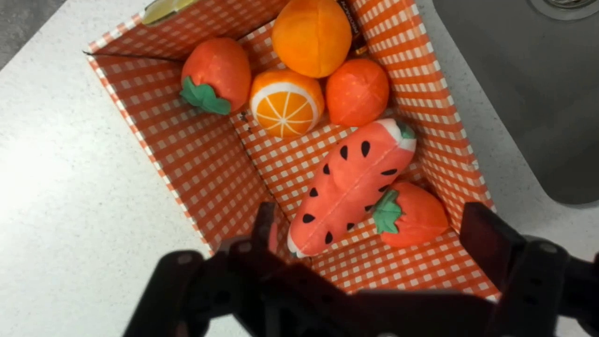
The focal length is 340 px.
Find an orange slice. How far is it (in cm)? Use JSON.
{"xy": [286, 95], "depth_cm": 24.3}
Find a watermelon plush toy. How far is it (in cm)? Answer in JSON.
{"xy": [362, 165], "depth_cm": 24.8}
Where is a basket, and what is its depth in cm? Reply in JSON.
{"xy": [230, 167], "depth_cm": 27.8}
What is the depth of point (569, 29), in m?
0.266
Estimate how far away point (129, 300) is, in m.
0.381
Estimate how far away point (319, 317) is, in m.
0.079
